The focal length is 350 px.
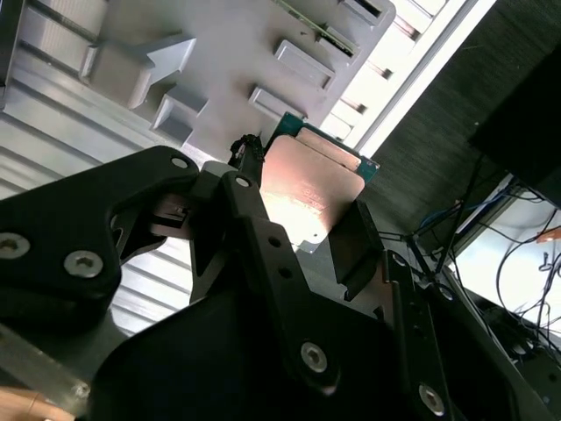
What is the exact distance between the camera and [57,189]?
76 millimetres

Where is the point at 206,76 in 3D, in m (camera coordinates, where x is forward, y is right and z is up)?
(0.326, -0.069, 0.123)

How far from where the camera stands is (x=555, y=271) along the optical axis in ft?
4.45

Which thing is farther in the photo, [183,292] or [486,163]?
[486,163]

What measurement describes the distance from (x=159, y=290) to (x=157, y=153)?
404 millimetres

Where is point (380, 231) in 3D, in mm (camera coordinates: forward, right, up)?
(1414, 413, -98)

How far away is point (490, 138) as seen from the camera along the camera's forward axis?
113.3cm

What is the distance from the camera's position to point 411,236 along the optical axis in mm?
1284

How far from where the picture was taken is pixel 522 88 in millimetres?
1101

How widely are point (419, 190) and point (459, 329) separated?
4.313 feet

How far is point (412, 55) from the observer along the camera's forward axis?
32.2 centimetres

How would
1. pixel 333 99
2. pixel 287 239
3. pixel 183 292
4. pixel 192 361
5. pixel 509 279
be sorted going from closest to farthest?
1. pixel 192 361
2. pixel 287 239
3. pixel 333 99
4. pixel 183 292
5. pixel 509 279

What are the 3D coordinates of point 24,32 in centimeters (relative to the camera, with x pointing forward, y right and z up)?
(31.3, -23.3, 15.9)

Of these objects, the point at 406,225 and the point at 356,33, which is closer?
the point at 356,33

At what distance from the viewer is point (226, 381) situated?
0.06 meters

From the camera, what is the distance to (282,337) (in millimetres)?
65

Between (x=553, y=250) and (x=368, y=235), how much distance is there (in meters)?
1.55

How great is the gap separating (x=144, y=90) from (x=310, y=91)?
0.570ft

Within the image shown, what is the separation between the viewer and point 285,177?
0.479 feet

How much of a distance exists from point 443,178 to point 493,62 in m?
0.41

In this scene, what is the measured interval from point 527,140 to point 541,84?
0.660 feet

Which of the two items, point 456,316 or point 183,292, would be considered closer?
point 456,316

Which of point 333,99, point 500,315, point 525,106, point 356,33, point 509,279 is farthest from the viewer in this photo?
point 500,315
